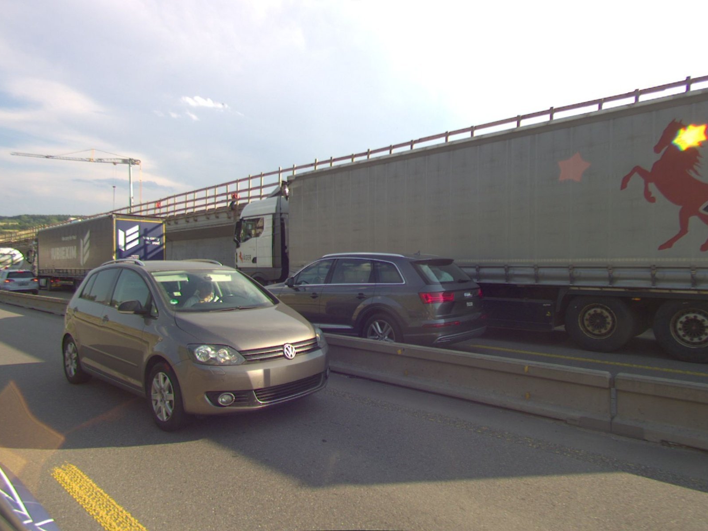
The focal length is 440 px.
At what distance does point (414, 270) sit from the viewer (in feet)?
21.8

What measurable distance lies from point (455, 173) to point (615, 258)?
3381 millimetres

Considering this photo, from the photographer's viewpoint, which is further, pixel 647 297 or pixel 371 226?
pixel 371 226

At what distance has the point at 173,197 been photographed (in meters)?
30.8

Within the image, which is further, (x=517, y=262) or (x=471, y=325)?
(x=517, y=262)

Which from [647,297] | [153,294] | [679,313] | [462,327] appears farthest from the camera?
[679,313]

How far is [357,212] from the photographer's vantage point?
1081 cm

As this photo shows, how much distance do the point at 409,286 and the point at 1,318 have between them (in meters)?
14.3

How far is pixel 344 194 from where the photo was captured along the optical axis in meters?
11.2

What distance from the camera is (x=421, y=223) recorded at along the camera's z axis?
964 centimetres

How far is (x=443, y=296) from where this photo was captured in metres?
6.06

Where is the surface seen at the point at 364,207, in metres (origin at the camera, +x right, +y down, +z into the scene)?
(0.27, -1.37, 10.70)

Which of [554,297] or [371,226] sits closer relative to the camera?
[554,297]

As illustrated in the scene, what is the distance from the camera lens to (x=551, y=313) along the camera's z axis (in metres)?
7.83

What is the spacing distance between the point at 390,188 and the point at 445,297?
4.68 meters

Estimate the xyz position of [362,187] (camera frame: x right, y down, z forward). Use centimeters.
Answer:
(22, -185, 1073)

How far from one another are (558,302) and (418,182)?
12.4ft

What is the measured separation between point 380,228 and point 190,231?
22455mm

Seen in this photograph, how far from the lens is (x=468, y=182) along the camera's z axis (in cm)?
887

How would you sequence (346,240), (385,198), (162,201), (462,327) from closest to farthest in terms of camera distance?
(462,327)
(385,198)
(346,240)
(162,201)

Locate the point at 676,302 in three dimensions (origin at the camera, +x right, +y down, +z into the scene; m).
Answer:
(5.13, 0.56, 6.96)

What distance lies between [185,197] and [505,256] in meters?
26.1

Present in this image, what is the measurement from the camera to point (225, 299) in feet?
19.1
